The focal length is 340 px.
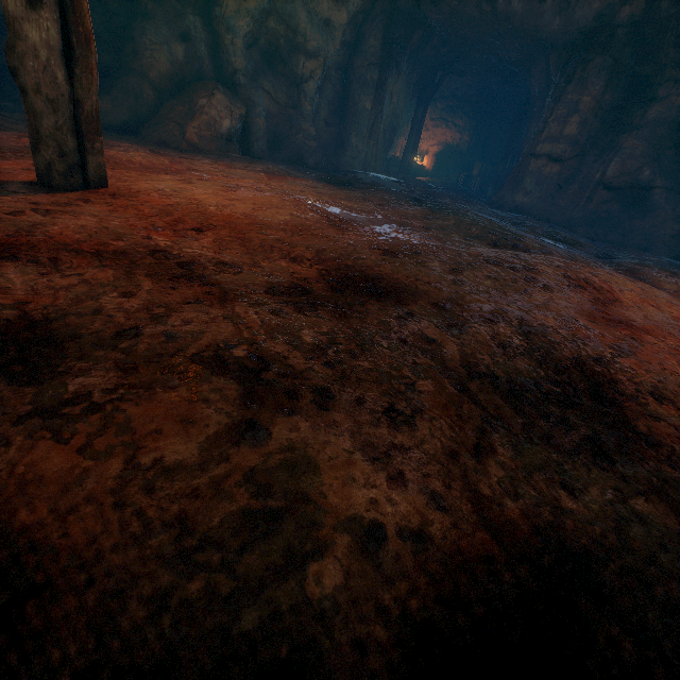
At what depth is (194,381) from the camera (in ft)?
4.03

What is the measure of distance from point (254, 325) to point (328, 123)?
12184 millimetres

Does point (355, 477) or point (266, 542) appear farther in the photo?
point (355, 477)

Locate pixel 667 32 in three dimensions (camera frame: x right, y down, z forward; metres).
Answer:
(7.46, -7.00, 7.74)

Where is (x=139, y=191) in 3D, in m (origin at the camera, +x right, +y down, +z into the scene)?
(-2.08, -1.54, 3.52)

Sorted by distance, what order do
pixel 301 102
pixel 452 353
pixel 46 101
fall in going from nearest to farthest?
pixel 452 353
pixel 46 101
pixel 301 102

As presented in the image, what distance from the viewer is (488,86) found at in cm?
1675

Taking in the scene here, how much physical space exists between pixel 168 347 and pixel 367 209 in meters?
4.55

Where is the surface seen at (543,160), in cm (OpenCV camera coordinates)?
(590, -519, 985)

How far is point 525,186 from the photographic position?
10.3 m

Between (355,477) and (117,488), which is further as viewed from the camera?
(355,477)

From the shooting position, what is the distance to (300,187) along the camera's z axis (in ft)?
19.4

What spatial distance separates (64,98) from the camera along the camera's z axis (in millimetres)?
2854

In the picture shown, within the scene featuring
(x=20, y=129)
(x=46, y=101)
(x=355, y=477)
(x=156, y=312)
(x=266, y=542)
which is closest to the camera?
(x=266, y=542)

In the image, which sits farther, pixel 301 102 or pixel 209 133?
pixel 301 102

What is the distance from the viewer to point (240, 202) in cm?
380

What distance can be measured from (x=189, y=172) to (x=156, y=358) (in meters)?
4.77

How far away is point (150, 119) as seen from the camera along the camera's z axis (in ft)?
24.8

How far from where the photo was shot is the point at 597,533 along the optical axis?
1095mm

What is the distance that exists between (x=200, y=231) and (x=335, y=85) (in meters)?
10.9

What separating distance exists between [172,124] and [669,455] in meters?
9.12

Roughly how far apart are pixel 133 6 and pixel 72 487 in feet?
37.5

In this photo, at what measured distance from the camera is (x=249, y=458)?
1.03 m
